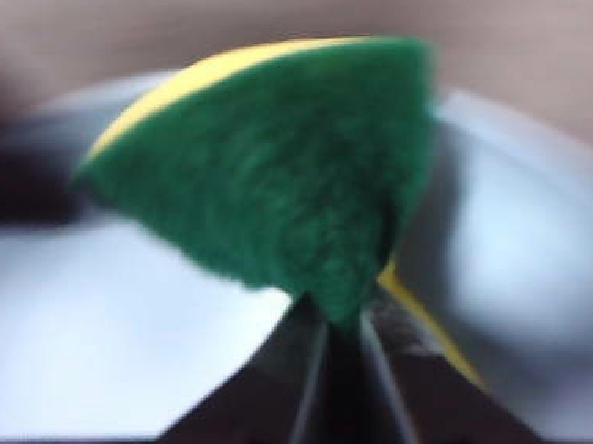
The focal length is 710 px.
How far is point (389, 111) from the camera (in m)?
0.14
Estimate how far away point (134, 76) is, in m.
0.33
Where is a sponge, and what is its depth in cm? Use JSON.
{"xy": [274, 159], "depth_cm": 13.4}
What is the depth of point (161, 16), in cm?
33.8
